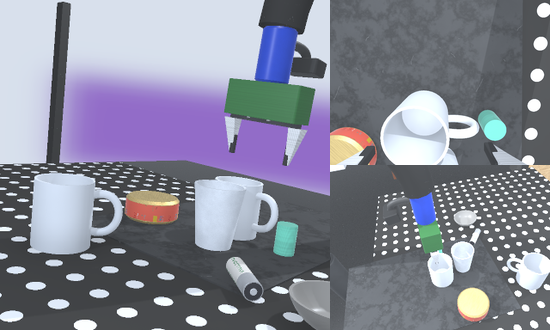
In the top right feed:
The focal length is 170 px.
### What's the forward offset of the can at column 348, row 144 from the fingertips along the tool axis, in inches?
About 3.4 inches

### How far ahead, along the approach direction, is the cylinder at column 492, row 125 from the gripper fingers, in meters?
About 0.075 meters

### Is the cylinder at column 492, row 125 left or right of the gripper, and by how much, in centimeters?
Right: 7.3 centimeters

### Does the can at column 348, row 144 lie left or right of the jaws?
Left

